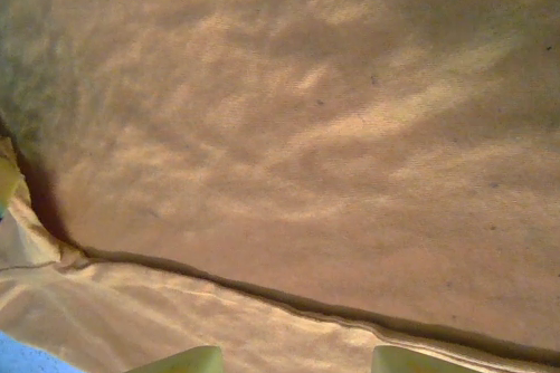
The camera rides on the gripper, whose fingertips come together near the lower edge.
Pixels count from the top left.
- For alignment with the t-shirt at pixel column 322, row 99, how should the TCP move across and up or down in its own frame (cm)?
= right: 1.0 and up: 3.6
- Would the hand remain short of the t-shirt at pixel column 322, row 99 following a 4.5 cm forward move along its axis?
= Yes.
